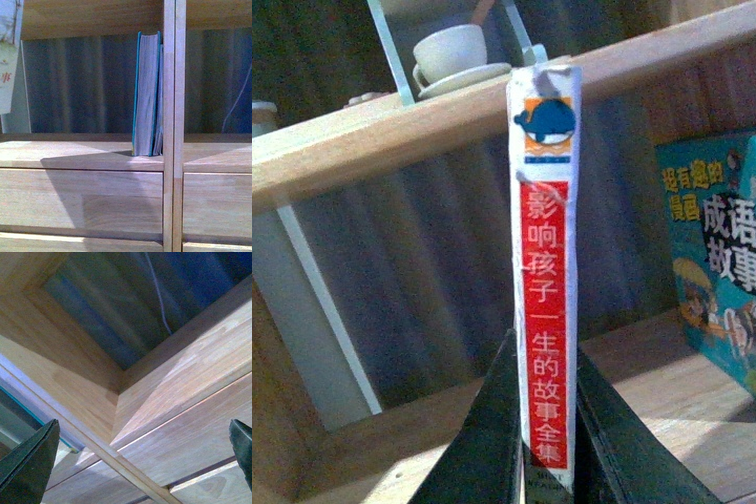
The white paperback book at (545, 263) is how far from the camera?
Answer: 6.3 cm.
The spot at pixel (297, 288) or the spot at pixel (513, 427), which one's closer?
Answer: Should be the spot at pixel (513, 427).
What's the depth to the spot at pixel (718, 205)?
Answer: Roughly 37.2 cm from the viewpoint.
